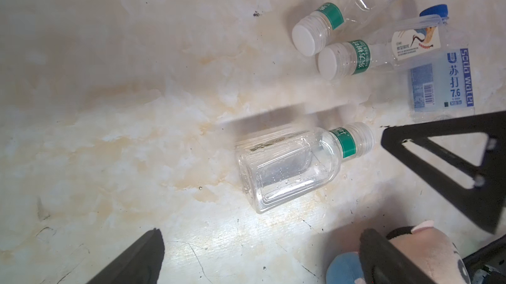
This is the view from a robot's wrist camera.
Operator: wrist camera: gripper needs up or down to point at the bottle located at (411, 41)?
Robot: Seen from the hand camera, aiming at the bottle located at (411, 41) calls for a shift up.
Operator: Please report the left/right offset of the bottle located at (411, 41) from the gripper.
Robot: Measured sideways from the fingers, the position of the bottle located at (411, 41) is 18.9 cm right.
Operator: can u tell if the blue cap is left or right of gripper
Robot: The lateral correction needed for the blue cap is to the right.
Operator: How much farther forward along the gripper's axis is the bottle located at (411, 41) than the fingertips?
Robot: The approach-axis offset between the TCP and the bottle located at (411, 41) is 20.6 cm.
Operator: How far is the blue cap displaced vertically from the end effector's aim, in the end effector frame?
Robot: The end-effector-frame vertical offset from the gripper line to the blue cap comes out to 9.0 cm up.
